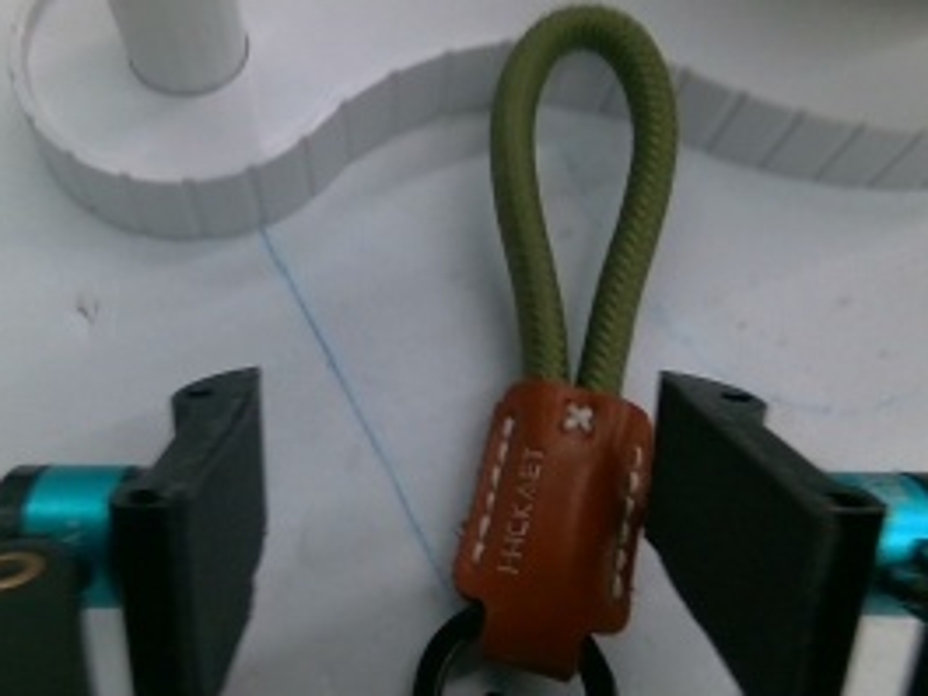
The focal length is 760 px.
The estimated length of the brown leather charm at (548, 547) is 4 cm.
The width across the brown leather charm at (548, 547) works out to 2 cm.
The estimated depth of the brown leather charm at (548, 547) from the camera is 10 cm.
